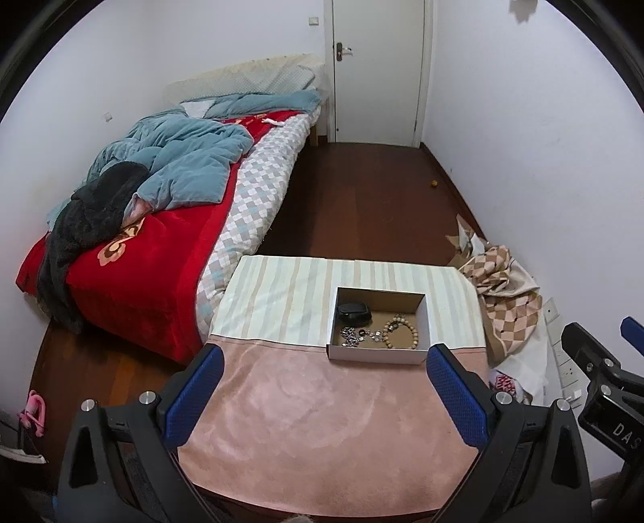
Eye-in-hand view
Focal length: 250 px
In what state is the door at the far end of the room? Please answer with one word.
Shut

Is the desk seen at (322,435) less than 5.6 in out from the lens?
no

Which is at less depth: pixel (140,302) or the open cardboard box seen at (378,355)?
the open cardboard box seen at (378,355)

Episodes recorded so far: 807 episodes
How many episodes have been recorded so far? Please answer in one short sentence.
So far, 807 episodes have been recorded.

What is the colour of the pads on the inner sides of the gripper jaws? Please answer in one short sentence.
The pads are blue.

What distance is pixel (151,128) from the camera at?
around 34.4 in

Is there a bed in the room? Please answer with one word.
Yes

